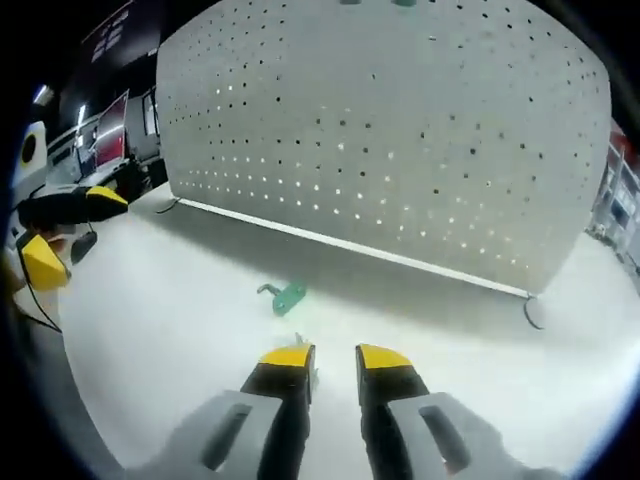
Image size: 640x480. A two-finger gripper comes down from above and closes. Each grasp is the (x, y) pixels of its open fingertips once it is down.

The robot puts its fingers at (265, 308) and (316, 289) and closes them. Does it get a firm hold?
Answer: No

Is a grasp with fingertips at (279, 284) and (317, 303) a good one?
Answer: Yes

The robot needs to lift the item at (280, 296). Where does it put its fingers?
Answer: [[274, 291], [307, 312]]

